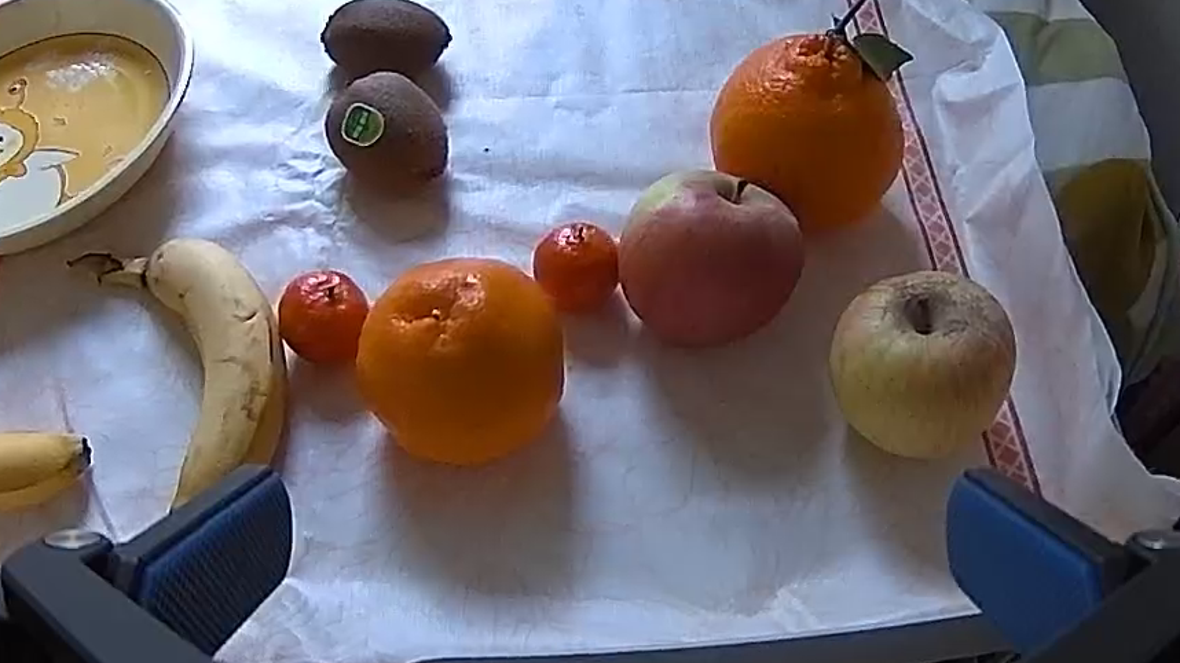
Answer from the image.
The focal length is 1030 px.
**To put the kiwi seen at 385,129 where the white bowl seen at 125,11 is, should it go right or left in the photo?**
left

**Does the kiwi span more than 3 cm in width?**
yes

**The kiwi doesn't move. Which direction in the frame, up or down, does the white bowl seen at 125,11 have to travel to reach it?**
down

